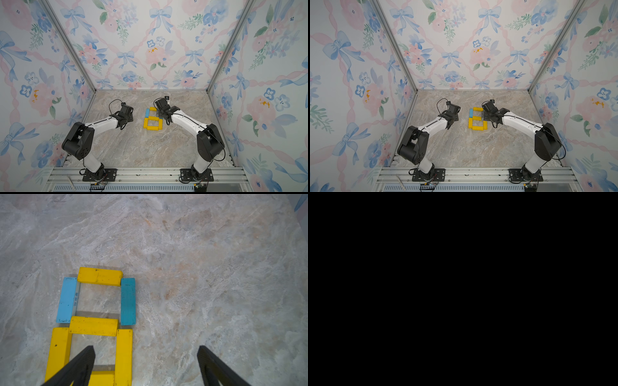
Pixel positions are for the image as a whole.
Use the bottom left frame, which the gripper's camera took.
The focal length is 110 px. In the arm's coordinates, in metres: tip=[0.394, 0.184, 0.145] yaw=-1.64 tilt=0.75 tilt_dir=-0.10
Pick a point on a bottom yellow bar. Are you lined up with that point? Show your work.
Bottom yellow bar: pixel (101, 378)
Spot straight below the gripper: (146, 335)
Offset right in the picture ≈ -0.080 m
Offset up in the picture ≈ -0.067 m
Picture right, in the arm's axes = (cos(yaw), sin(yaw)) = (cos(-1.64), sin(-1.64)) = (-0.069, -0.998)
Picture up, in the arm's axes = (-sin(yaw), cos(yaw)) = (0.998, -0.069)
Move = offset right * picture right + offset up * picture up = -0.080 * (-0.069, -0.998) + (-0.067) * (0.998, -0.069) = (-0.061, 0.084) m
Goal = tip + move = (0.394, 0.184) + (-0.061, 0.084) = (0.333, 0.268) m
Length of the move = sqrt((-0.061)^2 + 0.084^2) = 0.104 m
Lined up (within 0.02 m)? 0.104 >= 0.02, so no
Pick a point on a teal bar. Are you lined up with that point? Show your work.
Teal bar: pixel (128, 301)
Spot straight below the gripper: (146, 335)
Offset right in the picture ≈ -0.038 m
Offset up in the picture ≈ 0.062 m
Picture right, in the arm's axes = (cos(yaw), sin(yaw)) = (cos(-1.64), sin(-1.64)) = (-0.069, -0.998)
Picture up, in the arm's axes = (-sin(yaw), cos(yaw)) = (0.998, -0.069)
Move = offset right * picture right + offset up * picture up = -0.038 * (-0.069, -0.998) + 0.062 * (0.998, -0.069) = (0.064, 0.034) m
Goal = tip + move = (0.394, 0.184) + (0.064, 0.034) = (0.458, 0.218) m
Length of the move = sqrt(0.064^2 + 0.034^2) = 0.072 m
Lined up (within 0.02 m)? 0.072 >= 0.02, so no
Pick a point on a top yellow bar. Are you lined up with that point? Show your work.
Top yellow bar: pixel (99, 276)
Spot straight below the gripper: (146, 335)
Offset right in the picture ≈ -0.100 m
Offset up in the picture ≈ 0.111 m
Picture right, in the arm's axes = (cos(yaw), sin(yaw)) = (cos(-1.64), sin(-1.64)) = (-0.069, -0.998)
Picture up, in the arm's axes = (-sin(yaw), cos(yaw)) = (0.998, -0.069)
Move = offset right * picture right + offset up * picture up = -0.100 * (-0.069, -0.998) + 0.111 * (0.998, -0.069) = (0.118, 0.092) m
Goal = tip + move = (0.394, 0.184) + (0.118, 0.092) = (0.512, 0.276) m
Length of the move = sqrt(0.118^2 + 0.092^2) = 0.150 m
Lined up (within 0.02 m)? 0.150 >= 0.02, so no
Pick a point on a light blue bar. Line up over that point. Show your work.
Light blue bar: pixel (67, 300)
Spot straight below the gripper: (146, 335)
Offset right in the picture ≈ -0.161 m
Offset up in the picture ≈ 0.063 m
Picture right, in the arm's axes = (cos(yaw), sin(yaw)) = (cos(-1.64), sin(-1.64)) = (-0.069, -0.998)
Picture up, in the arm's axes = (-sin(yaw), cos(yaw)) = (0.998, -0.069)
Move = offset right * picture right + offset up * picture up = -0.161 * (-0.069, -0.998) + 0.063 * (0.998, -0.069) = (0.074, 0.156) m
Goal = tip + move = (0.394, 0.184) + (0.074, 0.156) = (0.468, 0.340) m
Length of the move = sqrt(0.074^2 + 0.156^2) = 0.173 m
Lined up already (within 0.02 m)? 0.173 >= 0.02, so no
